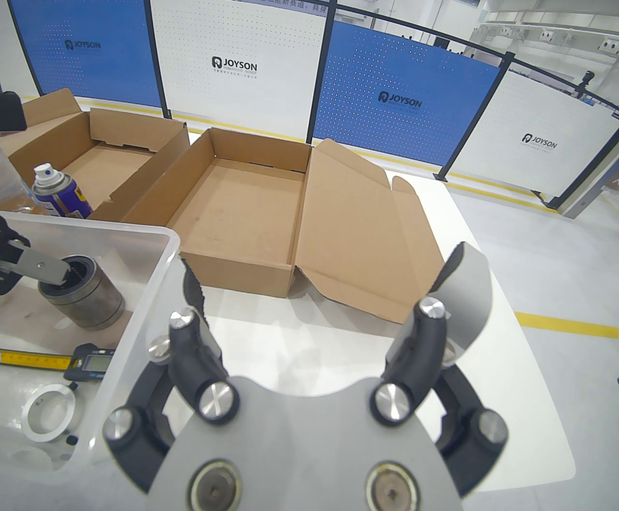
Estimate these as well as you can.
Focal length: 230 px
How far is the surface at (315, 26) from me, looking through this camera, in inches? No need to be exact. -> Looks like 68 in.
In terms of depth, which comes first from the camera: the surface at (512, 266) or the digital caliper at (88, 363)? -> The closer one is the digital caliper at (88, 363).
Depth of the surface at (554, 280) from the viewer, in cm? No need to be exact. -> About 158 cm.
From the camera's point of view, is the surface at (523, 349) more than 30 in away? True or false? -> False.
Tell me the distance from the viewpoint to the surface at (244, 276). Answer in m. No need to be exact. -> About 0.28 m.
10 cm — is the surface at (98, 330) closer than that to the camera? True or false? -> False.
